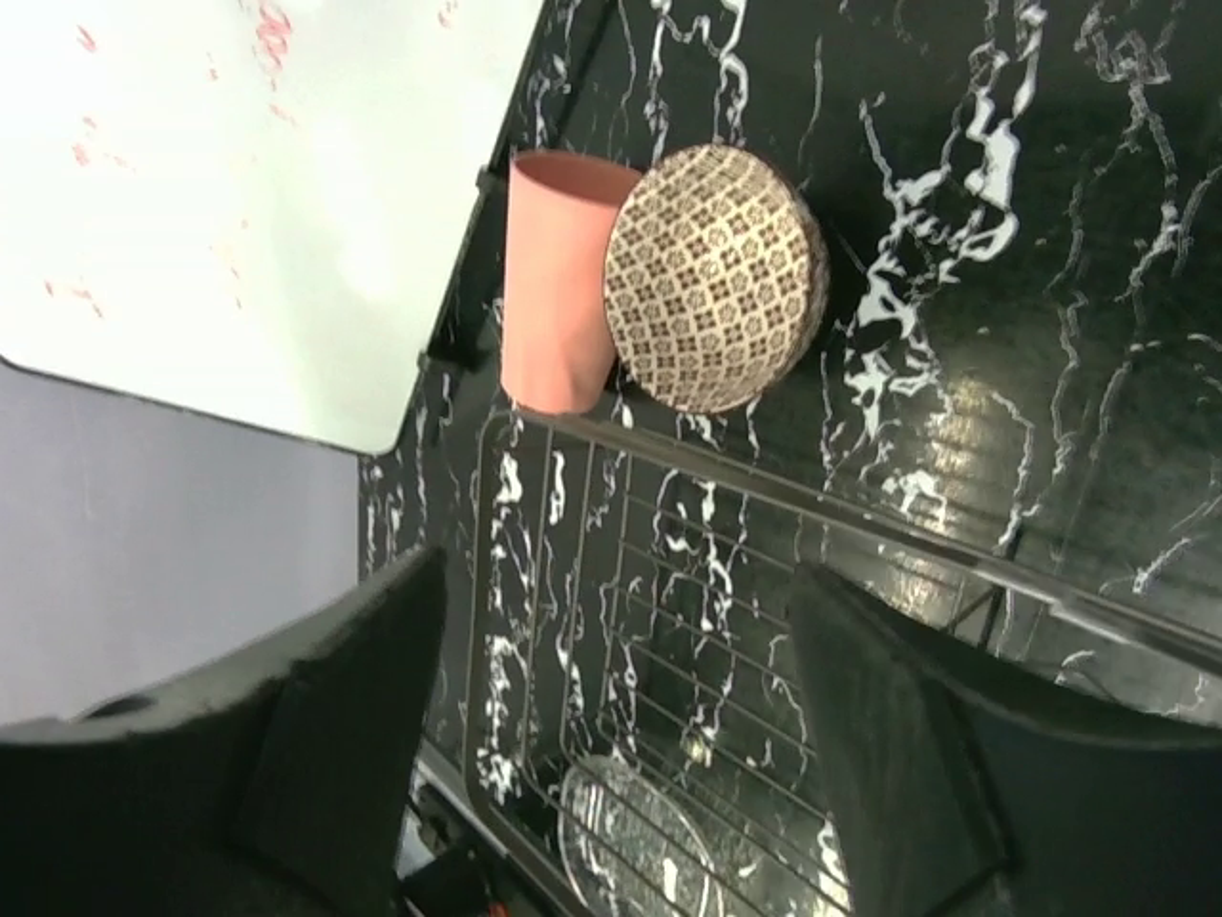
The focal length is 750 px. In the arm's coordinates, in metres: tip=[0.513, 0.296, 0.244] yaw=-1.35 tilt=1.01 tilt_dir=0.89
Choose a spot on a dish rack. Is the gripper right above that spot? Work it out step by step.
Dish rack: pixel (642, 763)
Going straight down, the gripper lands at: (1004, 453)
Offset right in the image ≈ -0.217 m
Offset up in the image ≈ -0.228 m
Image right, in the arm's axes = (cos(yaw), sin(yaw)) = (cos(-1.35), sin(-1.35)) = (0.219, -0.976)
Image up, in the arm's axes = (-sin(yaw), cos(yaw)) = (0.976, 0.219)
Move = offset right · image right + offset up · image up = -0.217 · (0.219, -0.976) + (-0.228) · (0.976, 0.219) = (-0.270, 0.162) m
Goal = tip + move = (0.513, 0.296) + (-0.270, 0.162) = (0.243, 0.458) m
Length of the move = √((-0.270)² + 0.162²) = 0.315 m
Lined up (within 0.02 m)? 0.315 ≥ 0.02, so no
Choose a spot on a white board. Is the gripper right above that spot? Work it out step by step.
White board: pixel (239, 176)
Going straight down, the gripper lands at: (1004, 453)
Offset right in the image ≈ -0.409 m
Offset up in the image ≈ 0.158 m
Image right, in the arm's axes = (cos(yaw), sin(yaw)) = (cos(-1.35), sin(-1.35)) = (0.219, -0.976)
Image up, in the arm's axes = (-sin(yaw), cos(yaw)) = (0.976, 0.219)
Move = offset right · image right + offset up · image up = -0.409 · (0.219, -0.976) + 0.158 · (0.976, 0.219) = (0.065, 0.434) m
Goal = tip + move = (0.513, 0.296) + (0.065, 0.434) = (0.578, 0.730) m
Length of the move = √(0.065² + 0.434²) = 0.439 m
Lined up (within 0.02 m)? 0.439 ≥ 0.02, so no
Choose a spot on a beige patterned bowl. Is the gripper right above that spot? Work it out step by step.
Beige patterned bowl: pixel (715, 276)
Going straight down, the gripper lands at: (1004, 453)
Offset right in the image ≈ -0.086 m
Offset up in the image ≈ 0.073 m
Image right, in the arm's axes = (cos(yaw), sin(yaw)) = (cos(-1.35), sin(-1.35)) = (0.219, -0.976)
Image up, in the arm's axes = (-sin(yaw), cos(yaw)) = (0.976, 0.219)
Move = offset right · image right + offset up · image up = -0.086 · (0.219, -0.976) + 0.073 · (0.976, 0.219) = (0.052, 0.100) m
Goal = tip + move = (0.513, 0.296) + (0.052, 0.100) = (0.565, 0.396) m
Length of the move = √(0.052² + 0.100²) = 0.113 m
Lined up (within 0.02 m)? 0.113 ≥ 0.02, so no
